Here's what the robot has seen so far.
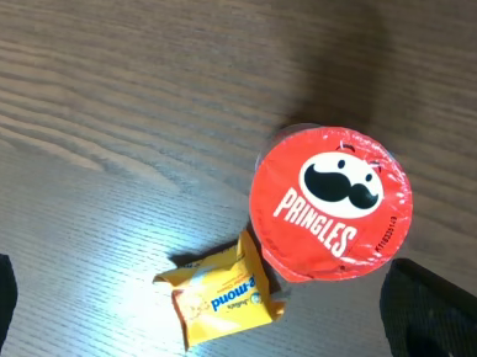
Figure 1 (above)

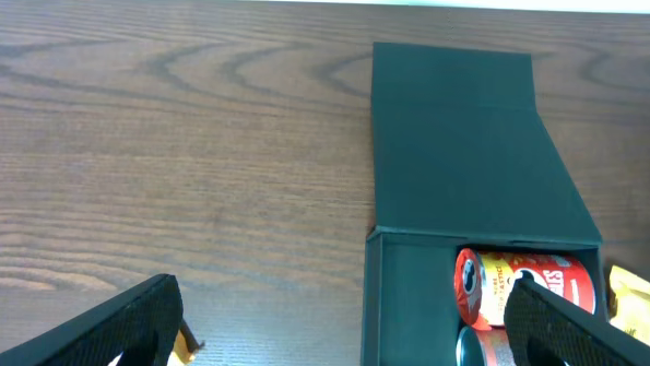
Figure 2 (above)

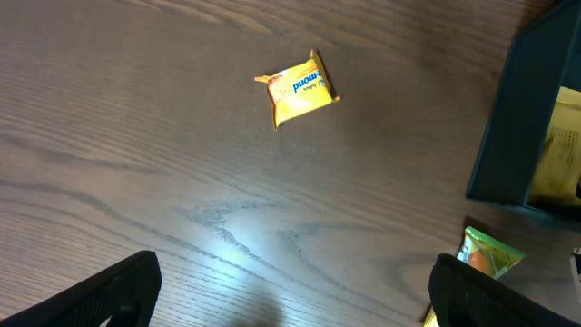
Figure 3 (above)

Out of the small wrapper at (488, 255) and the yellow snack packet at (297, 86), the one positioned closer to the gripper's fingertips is the yellow snack packet.
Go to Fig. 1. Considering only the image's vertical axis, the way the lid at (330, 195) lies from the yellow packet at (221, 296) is up.
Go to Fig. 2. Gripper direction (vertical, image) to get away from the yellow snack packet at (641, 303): up.
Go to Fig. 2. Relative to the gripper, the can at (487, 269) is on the right.
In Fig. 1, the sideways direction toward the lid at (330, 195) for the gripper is right.
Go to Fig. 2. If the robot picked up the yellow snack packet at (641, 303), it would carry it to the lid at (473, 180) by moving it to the left in the frame.
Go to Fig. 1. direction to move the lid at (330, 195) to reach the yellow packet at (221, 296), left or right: left
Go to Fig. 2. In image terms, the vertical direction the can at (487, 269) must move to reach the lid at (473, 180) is up.
